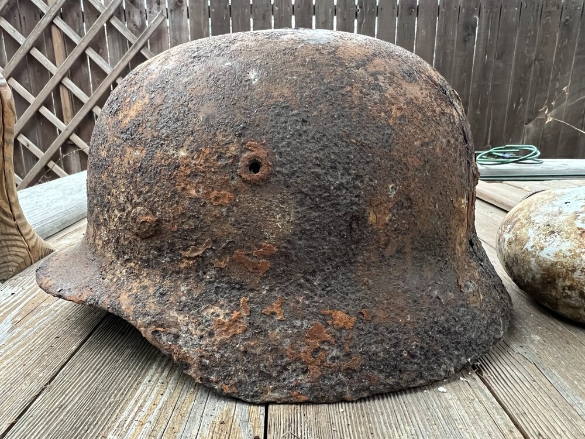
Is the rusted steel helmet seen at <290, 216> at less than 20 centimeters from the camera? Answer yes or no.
no
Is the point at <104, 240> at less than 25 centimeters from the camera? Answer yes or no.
no
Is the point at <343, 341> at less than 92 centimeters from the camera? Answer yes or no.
yes
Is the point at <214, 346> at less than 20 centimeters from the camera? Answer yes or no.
no
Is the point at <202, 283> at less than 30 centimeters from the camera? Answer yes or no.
no
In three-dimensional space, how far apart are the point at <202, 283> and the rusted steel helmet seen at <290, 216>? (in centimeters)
6.7
